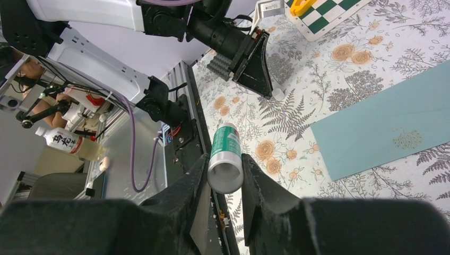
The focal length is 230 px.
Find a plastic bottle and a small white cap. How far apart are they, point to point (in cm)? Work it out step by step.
Plastic bottle: pixel (63, 140), depth: about 82.4 cm
Small white cap: pixel (41, 130), depth: about 80.4 cm
Gap across the image: about 7.3 cm
Depth gap = 82.4 - 80.4 = 2.0 cm
Distance = sqrt(gap across the image^2 + depth gap^2) = sqrt(7.3^2 + 2.0^2) = 7.6 cm
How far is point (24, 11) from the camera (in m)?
0.365
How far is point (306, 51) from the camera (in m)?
0.495
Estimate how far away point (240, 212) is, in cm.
41.3
